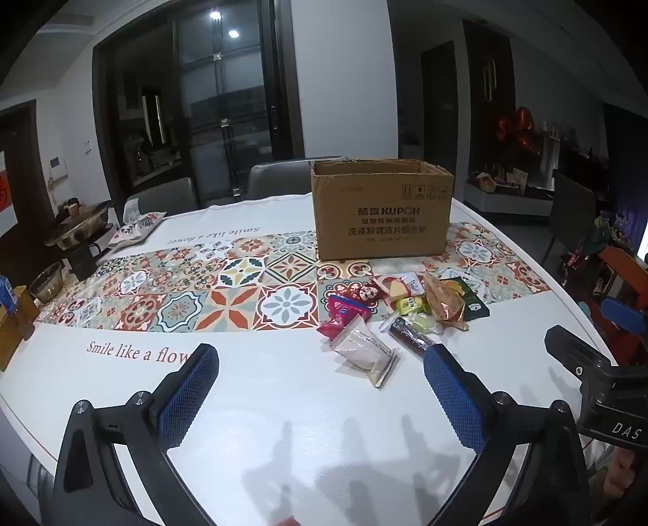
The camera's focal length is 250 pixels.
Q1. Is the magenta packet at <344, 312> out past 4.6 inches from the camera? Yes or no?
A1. Yes.

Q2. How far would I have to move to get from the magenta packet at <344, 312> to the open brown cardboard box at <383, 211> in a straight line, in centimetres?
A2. It comes to 18.5 centimetres.

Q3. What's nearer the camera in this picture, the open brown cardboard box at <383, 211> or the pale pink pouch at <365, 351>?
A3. The pale pink pouch is nearer the lens.

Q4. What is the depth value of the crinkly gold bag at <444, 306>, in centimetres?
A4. 25.8 centimetres, roughly.

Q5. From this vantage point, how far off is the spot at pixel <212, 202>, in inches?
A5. I'd estimate 64.9 inches.

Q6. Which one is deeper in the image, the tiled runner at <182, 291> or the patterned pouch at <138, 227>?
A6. The patterned pouch is further.

